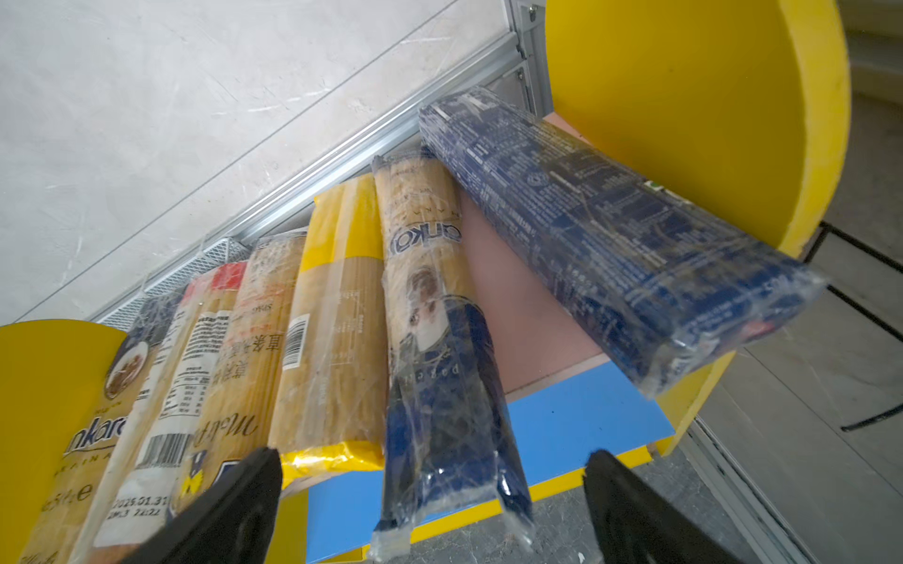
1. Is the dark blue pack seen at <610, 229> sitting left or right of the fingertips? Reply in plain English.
Should be right.
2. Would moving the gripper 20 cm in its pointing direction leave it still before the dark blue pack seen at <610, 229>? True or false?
false
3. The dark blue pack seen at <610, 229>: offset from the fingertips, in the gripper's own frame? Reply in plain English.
The gripper should go 8.2 cm right, 4.3 cm up and 7.5 cm forward.
